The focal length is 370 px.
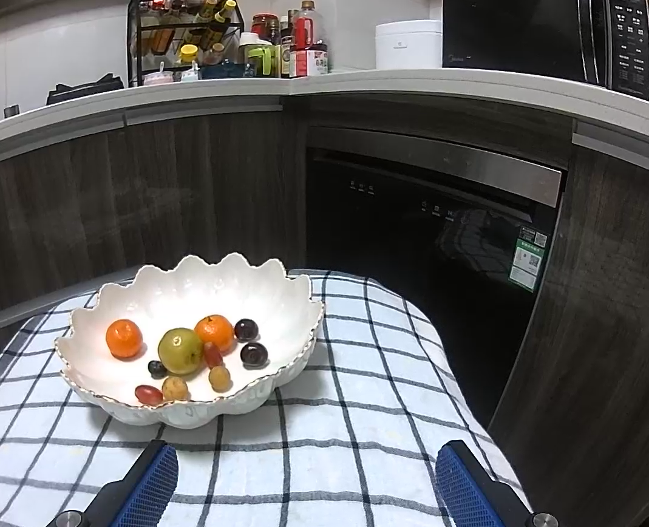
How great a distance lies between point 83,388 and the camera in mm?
259

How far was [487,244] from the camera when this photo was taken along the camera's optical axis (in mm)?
524

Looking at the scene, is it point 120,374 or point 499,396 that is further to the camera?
point 499,396

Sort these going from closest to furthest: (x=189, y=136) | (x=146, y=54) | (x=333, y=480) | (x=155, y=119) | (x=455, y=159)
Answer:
(x=333, y=480) → (x=455, y=159) → (x=155, y=119) → (x=189, y=136) → (x=146, y=54)

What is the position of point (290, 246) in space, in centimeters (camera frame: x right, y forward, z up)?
(-8.8, 98.1, 4.4)

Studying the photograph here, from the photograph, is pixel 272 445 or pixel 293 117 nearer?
pixel 272 445

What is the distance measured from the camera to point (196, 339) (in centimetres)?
35.5

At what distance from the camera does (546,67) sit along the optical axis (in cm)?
50.4

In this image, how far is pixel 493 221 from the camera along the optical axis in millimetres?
508

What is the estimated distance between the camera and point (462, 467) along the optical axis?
0.087m

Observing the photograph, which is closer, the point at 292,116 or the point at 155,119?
the point at 155,119

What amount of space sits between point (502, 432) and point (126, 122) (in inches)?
35.85

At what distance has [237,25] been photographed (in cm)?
101.2

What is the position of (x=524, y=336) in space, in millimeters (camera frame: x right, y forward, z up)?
(298, 492, -95)

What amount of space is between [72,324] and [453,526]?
0.418 metres

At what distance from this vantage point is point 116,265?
2.382 ft

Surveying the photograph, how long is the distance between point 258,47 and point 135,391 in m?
1.006

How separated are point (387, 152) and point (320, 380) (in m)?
0.449

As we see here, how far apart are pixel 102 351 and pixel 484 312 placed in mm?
542

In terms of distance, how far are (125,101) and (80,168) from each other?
0.159 meters

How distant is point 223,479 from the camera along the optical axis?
0.251 m

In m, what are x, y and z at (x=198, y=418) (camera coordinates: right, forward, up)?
(-0.098, 0.259, -0.117)

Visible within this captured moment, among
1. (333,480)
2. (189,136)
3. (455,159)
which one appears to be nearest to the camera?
(333,480)
